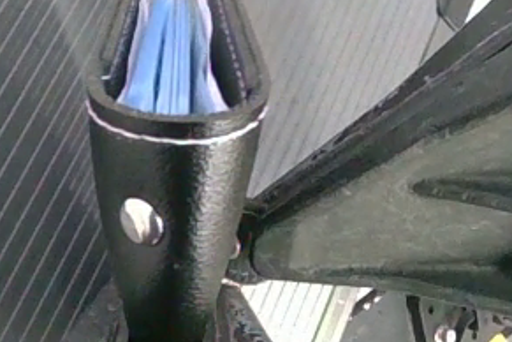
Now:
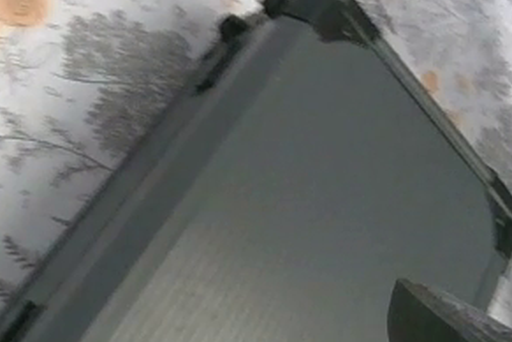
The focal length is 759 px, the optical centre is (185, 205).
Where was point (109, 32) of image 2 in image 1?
out of view
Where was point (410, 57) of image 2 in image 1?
out of view
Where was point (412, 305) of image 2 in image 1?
on the gripper
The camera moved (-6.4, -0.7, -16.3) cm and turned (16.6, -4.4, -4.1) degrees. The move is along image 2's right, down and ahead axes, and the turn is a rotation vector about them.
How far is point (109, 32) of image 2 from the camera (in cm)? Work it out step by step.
Same point in image 1: out of view, so can't triangulate
Estimated depth ≈ 43.6 cm
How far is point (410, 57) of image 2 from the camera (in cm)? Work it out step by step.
Same point in image 1: out of view, so can't triangulate
Estimated depth ≈ 60.0 cm
